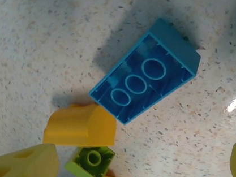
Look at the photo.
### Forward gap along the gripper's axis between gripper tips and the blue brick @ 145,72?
3.6 cm

